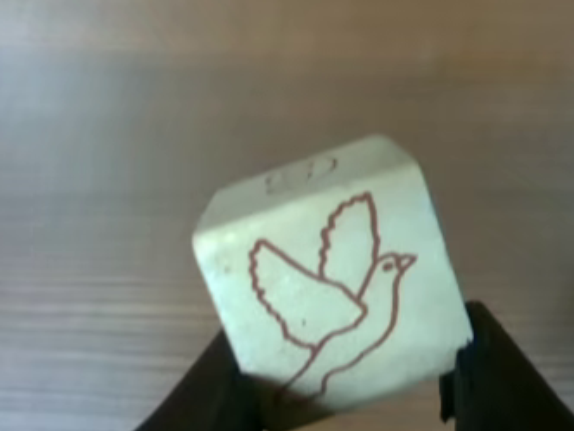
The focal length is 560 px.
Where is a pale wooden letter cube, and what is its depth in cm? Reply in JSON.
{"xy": [318, 239], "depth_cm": 6.9}
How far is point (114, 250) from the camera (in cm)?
30.5
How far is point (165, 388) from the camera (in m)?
0.310
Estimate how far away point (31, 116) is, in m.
0.299
